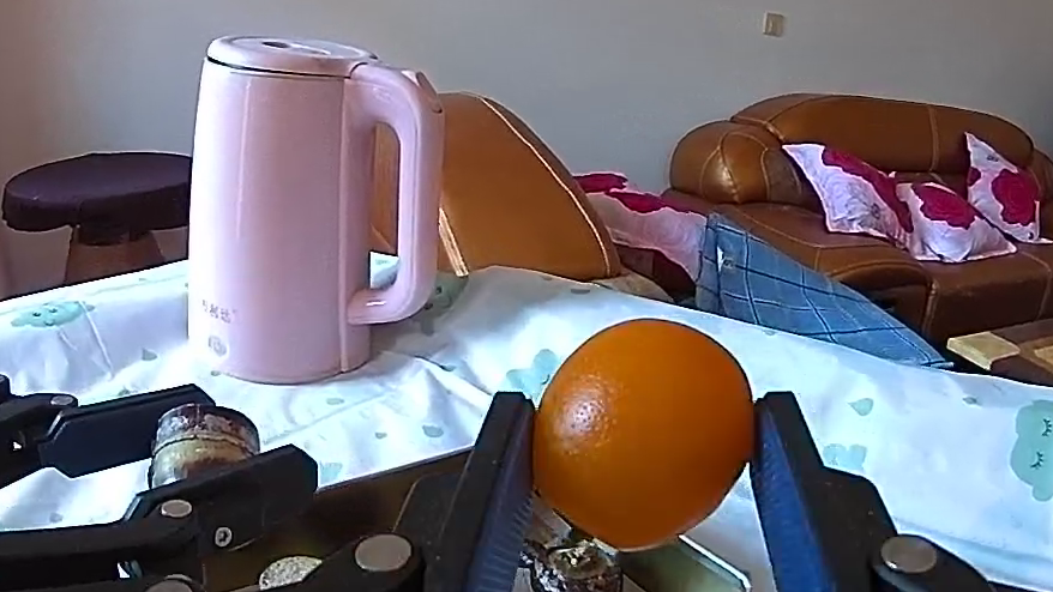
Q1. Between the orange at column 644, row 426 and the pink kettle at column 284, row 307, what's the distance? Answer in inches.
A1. 15.6 in

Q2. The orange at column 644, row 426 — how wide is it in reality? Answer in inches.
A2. 1.3 in

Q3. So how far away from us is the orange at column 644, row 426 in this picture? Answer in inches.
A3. 4.1 in

